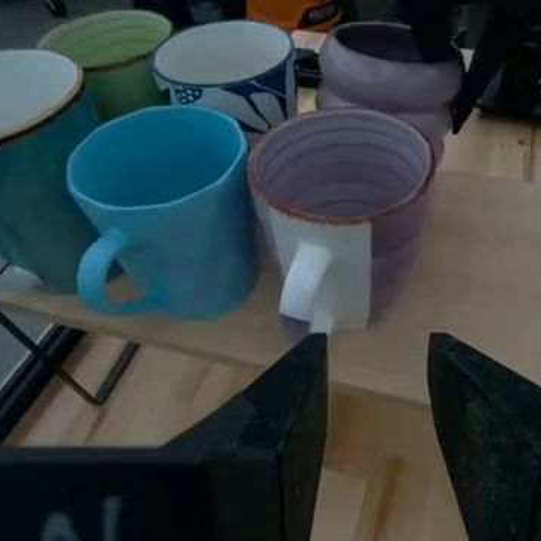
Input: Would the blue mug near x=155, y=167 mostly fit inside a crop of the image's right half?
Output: No
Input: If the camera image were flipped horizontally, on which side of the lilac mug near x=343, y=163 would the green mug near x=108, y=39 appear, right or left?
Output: Right
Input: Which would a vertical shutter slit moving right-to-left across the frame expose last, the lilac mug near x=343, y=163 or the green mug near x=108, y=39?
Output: The green mug
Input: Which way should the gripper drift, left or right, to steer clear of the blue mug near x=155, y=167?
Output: Right
